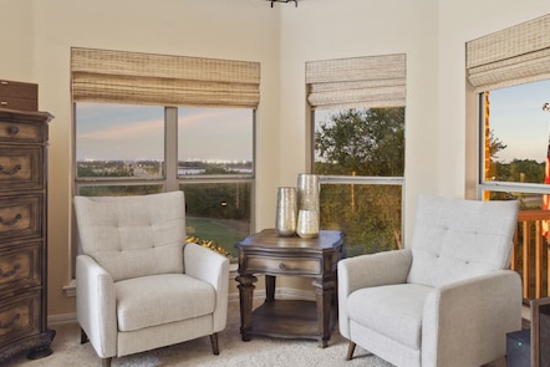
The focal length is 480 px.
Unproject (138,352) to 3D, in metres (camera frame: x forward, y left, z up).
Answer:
(2.95, 0.81, -1.02)

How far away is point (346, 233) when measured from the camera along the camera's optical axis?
4.08 meters

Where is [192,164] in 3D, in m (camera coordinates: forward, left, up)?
(4.06, 0.69, 0.16)

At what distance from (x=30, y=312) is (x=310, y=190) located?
194 centimetres

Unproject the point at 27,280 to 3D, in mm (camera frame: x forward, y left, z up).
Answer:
(2960, 1467, -577)

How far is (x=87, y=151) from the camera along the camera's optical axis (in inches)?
150

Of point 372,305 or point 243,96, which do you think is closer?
point 372,305

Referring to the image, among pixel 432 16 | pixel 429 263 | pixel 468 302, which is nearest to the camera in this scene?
pixel 468 302

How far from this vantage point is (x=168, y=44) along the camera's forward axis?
3830 millimetres

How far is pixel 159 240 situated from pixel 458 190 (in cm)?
215

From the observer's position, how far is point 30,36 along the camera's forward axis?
3521 mm

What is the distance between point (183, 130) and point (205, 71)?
1.71 feet

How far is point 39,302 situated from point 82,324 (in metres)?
0.29

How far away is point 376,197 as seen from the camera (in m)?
3.94

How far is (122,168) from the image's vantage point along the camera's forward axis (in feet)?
12.8

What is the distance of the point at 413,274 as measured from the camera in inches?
118

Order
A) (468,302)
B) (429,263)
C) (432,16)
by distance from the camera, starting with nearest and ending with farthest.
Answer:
1. (468,302)
2. (429,263)
3. (432,16)

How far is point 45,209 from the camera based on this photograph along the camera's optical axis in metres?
3.04

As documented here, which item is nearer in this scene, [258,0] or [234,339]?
[234,339]

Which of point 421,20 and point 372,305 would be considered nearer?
point 372,305

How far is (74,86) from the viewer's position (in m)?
3.63

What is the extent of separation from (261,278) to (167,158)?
1292 millimetres

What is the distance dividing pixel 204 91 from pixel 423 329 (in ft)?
8.33
